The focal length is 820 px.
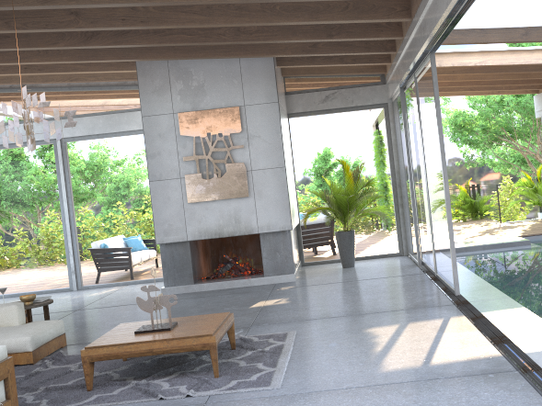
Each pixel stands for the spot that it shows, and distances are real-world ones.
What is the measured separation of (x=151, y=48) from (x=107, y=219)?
13.2 feet

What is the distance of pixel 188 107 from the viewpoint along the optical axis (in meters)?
12.2

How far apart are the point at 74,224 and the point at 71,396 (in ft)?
28.0

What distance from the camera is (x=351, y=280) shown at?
1148 cm

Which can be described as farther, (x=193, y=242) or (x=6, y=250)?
(x=6, y=250)

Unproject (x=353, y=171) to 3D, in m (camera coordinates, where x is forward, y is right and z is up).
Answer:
(14.18, 1.45, 0.55)

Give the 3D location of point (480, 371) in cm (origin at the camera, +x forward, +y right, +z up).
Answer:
(558, 145, -117)

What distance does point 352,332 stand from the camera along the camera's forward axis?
7.60m

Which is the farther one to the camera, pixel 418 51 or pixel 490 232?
pixel 490 232

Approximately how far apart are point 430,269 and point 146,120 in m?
4.70

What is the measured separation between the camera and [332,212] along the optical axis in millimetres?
13640

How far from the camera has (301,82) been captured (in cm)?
1421

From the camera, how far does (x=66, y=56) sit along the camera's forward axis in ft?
38.4

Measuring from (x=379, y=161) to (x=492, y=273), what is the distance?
12.3ft

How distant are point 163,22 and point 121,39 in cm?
140

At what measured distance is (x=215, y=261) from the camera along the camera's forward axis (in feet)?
47.1

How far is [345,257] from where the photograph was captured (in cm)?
1314

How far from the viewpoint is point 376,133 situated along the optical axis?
1413 cm

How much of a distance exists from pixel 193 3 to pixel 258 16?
4.03ft

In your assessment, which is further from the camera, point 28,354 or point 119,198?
point 119,198

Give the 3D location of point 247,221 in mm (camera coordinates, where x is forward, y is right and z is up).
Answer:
(12187, -336, -280)

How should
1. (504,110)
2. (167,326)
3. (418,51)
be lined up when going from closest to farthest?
(167,326) < (418,51) < (504,110)

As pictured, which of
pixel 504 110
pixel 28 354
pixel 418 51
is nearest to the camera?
pixel 28 354
